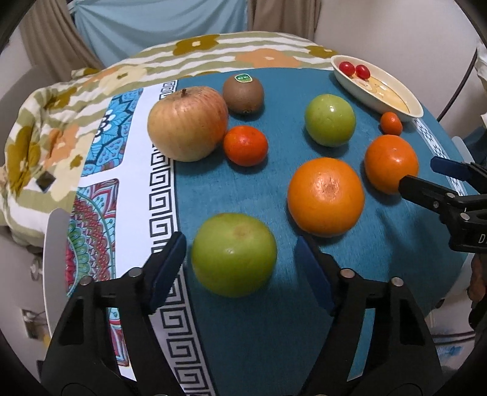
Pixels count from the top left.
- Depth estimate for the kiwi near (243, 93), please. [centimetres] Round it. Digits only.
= 19
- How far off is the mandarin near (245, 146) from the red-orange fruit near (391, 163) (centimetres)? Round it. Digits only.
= 13
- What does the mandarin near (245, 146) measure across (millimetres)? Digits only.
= 39
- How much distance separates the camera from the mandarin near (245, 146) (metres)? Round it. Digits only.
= 0.15
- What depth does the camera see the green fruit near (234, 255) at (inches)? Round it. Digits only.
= 4
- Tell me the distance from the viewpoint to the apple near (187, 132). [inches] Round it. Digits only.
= 5
